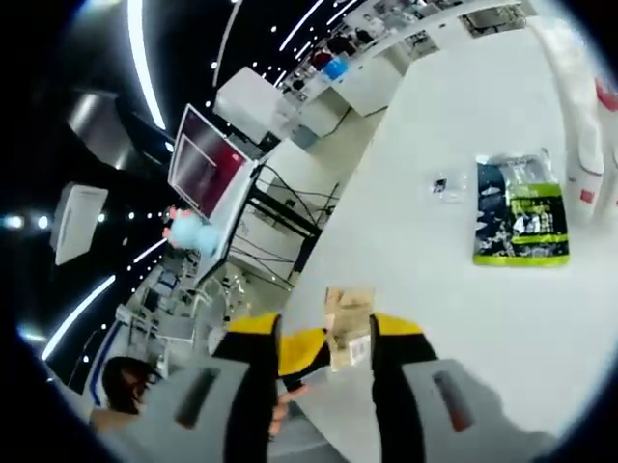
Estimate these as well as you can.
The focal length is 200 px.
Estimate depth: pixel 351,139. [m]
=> Approx. 2.623 m.
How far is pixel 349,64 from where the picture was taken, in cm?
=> Approx. 246.8 cm.
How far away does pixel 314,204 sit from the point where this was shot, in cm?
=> Approx. 201.9 cm.
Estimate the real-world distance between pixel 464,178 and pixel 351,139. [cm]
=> Approx. 266.7 cm.
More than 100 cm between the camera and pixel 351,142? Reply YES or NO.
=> YES.
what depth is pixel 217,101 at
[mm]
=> Approx. 3468 mm.
